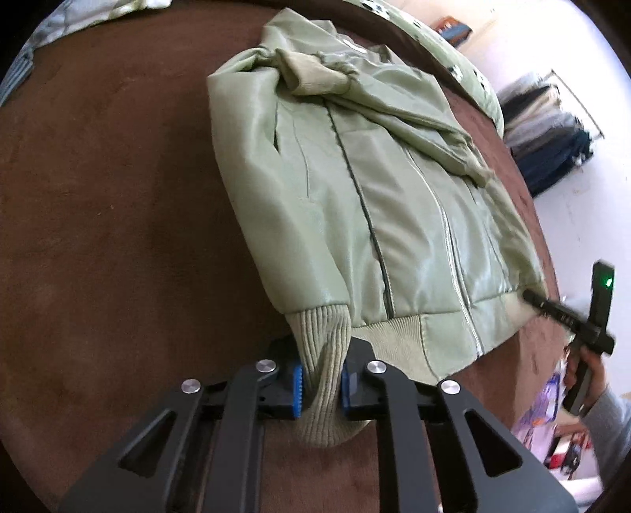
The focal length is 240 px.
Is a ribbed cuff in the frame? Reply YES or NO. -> YES
